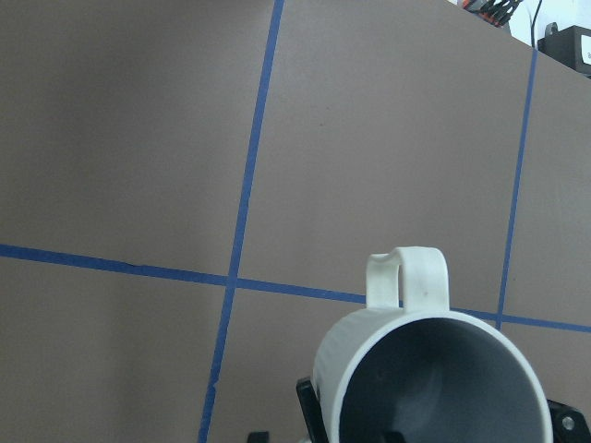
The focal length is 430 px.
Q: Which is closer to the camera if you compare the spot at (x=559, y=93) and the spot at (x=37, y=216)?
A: The spot at (x=37, y=216).
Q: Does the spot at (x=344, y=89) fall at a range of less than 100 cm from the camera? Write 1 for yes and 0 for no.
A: 1
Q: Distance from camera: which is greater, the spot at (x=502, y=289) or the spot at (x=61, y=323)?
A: The spot at (x=502, y=289).
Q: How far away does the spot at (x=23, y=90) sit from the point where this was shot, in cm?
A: 35.9 cm.
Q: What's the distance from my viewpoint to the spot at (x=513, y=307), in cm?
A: 61.3 cm.
